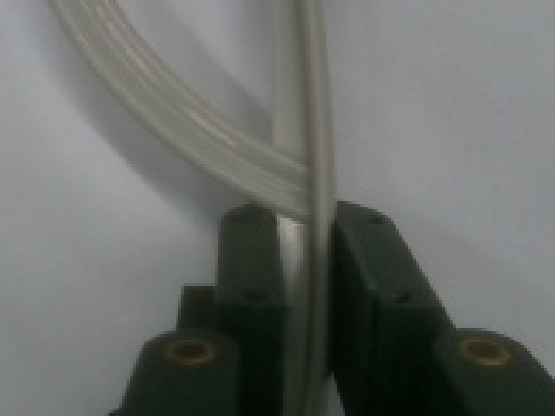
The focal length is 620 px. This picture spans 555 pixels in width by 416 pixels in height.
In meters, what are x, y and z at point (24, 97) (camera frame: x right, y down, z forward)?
(-0.049, -0.021, 0.115)

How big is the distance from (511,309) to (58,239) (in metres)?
0.084

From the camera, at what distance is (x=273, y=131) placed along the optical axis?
0.089m

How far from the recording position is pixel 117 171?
0.114 meters

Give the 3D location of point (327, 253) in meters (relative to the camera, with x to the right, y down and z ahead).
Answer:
(0.007, 0.006, 0.086)

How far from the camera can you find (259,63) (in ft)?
0.385

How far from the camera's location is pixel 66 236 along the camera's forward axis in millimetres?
112

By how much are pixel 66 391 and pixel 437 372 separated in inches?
2.77

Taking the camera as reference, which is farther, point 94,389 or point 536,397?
point 94,389

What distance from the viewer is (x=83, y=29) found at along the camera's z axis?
8.4cm

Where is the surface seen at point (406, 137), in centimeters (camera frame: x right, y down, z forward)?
(2.4, -1.3, 11.7)

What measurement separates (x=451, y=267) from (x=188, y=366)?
65mm

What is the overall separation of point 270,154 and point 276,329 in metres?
0.026

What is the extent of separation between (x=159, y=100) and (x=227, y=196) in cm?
2.9

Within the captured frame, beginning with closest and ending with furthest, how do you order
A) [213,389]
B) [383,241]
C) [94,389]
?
[213,389]
[383,241]
[94,389]

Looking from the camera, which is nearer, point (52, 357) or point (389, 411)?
point (389, 411)

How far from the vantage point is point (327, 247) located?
86 millimetres

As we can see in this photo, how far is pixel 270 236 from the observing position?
85 mm

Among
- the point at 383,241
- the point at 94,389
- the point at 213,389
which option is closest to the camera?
the point at 213,389

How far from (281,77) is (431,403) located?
0.160 feet

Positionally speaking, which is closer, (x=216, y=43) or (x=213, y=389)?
(x=213, y=389)

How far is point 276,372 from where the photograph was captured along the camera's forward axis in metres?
0.072

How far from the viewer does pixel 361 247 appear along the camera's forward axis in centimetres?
8.0
